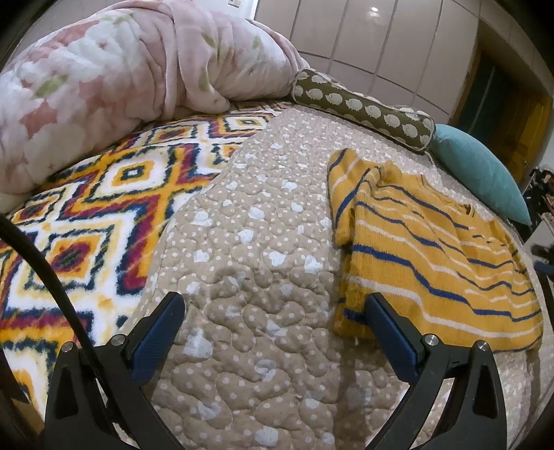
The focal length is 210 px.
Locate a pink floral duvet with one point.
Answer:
(114, 80)

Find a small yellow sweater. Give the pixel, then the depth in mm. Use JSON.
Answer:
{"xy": [429, 256], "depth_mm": 133}

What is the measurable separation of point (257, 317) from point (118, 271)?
105 millimetres

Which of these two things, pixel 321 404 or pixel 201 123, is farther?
pixel 201 123

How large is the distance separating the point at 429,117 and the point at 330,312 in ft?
1.84

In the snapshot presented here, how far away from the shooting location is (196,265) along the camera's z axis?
13.4 centimetres

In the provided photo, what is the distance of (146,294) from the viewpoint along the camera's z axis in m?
0.11

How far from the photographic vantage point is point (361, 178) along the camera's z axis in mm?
208

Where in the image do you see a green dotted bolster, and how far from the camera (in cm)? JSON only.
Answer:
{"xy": [360, 104], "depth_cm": 43.4}

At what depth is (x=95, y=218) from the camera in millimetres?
146

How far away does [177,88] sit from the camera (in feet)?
0.87

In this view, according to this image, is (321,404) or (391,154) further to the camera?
(391,154)

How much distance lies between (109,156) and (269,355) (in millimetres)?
279

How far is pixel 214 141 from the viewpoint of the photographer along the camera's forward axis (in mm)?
268

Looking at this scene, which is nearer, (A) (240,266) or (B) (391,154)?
(A) (240,266)

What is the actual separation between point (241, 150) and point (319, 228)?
0.14 metres

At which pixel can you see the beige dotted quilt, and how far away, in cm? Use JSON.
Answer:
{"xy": [263, 242], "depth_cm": 15.9}

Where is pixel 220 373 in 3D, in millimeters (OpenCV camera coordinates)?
(-27, 71, 88)

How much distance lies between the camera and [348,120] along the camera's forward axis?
1.611 ft

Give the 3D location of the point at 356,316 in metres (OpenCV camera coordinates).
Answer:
(0.045, 0.047, 0.106)

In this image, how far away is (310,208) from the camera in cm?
19.9

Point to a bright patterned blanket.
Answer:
[87,215]
